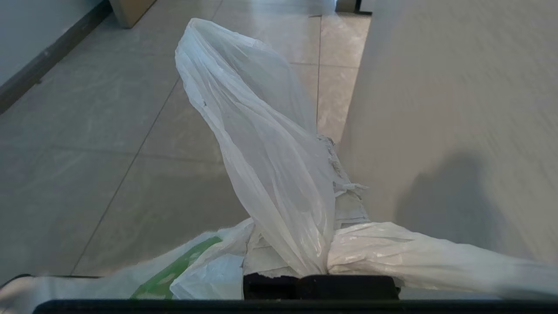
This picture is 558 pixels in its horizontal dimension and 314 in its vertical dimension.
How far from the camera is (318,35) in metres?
1.48

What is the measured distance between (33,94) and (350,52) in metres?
1.41

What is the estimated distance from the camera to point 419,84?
0.927ft

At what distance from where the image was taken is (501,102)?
16.1 centimetres

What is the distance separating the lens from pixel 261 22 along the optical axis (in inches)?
61.73

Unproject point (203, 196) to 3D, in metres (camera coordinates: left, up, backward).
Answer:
(0.235, -0.117, -0.865)

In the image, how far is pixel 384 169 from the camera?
0.38 meters

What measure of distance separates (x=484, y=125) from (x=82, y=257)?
2.989 ft

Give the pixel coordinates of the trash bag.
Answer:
(265, 152)

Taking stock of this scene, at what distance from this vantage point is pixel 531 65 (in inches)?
5.57

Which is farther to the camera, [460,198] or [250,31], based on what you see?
[250,31]

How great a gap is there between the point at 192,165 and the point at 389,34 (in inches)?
28.58

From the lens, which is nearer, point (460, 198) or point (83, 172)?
point (460, 198)

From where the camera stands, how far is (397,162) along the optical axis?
12.90 inches

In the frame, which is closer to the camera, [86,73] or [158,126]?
[158,126]

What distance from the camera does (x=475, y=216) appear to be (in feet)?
0.58

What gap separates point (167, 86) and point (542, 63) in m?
1.26

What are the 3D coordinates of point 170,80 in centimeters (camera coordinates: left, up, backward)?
(47.9, 34.0, -122.9)
